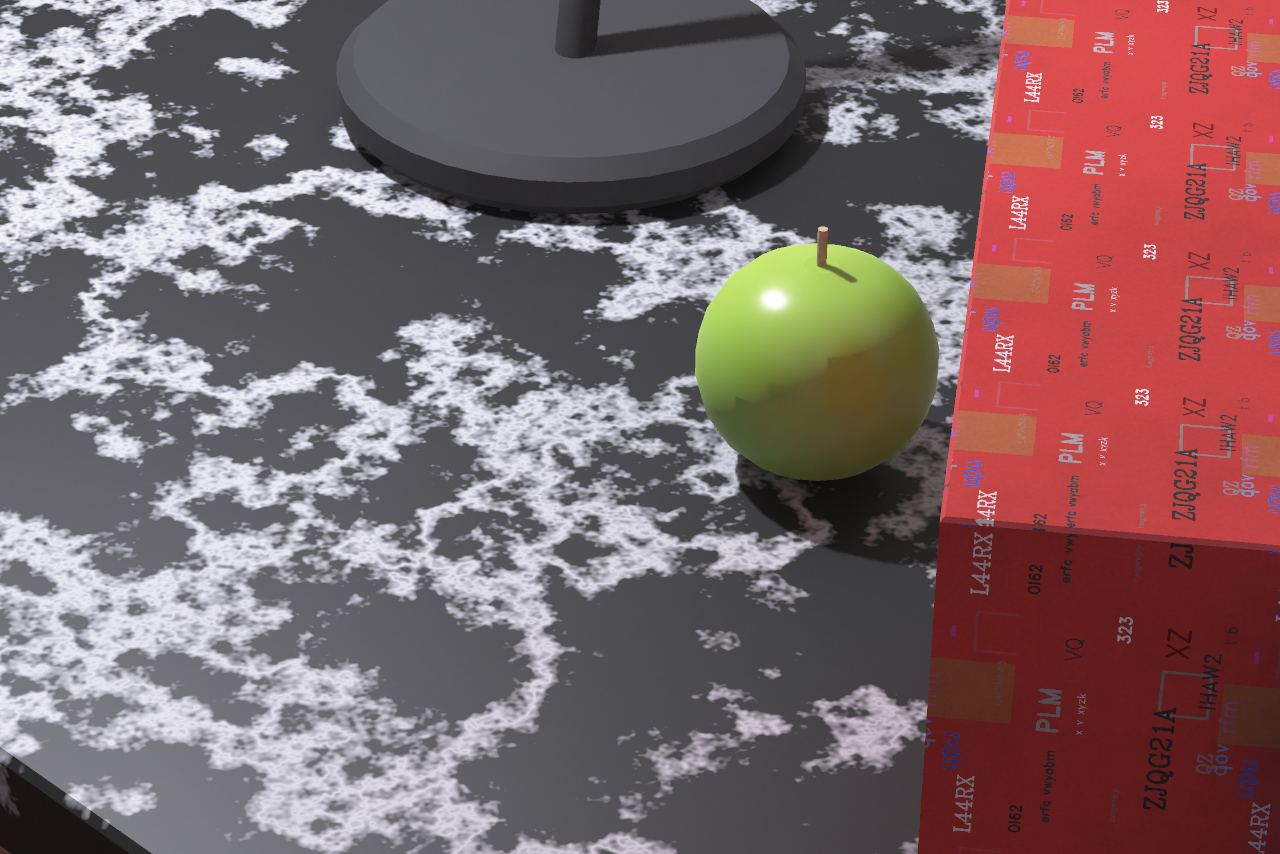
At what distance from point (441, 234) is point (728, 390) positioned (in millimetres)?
154

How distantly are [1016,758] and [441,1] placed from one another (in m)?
0.520

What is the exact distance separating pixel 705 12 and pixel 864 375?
241 mm

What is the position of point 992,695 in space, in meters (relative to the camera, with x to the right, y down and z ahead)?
(0.062, 0.047, 0.690)

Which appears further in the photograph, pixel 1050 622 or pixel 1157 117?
pixel 1157 117

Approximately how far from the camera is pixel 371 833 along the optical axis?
865mm

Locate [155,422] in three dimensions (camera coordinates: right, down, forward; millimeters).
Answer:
(-124, -1, 1004)

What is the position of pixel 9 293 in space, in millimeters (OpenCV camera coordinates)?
(-170, -36, 1056)

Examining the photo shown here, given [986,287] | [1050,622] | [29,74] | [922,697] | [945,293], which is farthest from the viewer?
[29,74]

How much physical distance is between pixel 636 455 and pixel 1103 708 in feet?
1.047

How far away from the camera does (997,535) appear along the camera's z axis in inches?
26.44

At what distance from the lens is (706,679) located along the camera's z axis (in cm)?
91.4

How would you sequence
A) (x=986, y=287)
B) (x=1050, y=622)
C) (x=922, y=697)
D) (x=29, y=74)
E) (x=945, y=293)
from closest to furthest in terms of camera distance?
1. (x=1050, y=622)
2. (x=986, y=287)
3. (x=922, y=697)
4. (x=945, y=293)
5. (x=29, y=74)

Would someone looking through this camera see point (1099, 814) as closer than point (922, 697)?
Yes

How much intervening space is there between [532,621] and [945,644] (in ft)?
0.852

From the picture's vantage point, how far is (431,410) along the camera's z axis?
3.314 ft

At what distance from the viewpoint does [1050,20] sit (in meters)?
0.830

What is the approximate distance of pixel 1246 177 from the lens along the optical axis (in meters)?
0.774

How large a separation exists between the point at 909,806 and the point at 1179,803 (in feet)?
0.599

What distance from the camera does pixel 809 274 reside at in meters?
0.961

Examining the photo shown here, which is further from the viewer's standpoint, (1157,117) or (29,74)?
(29,74)

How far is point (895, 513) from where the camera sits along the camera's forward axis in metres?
0.973

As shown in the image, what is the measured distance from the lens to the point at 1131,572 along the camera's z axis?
26.46 inches
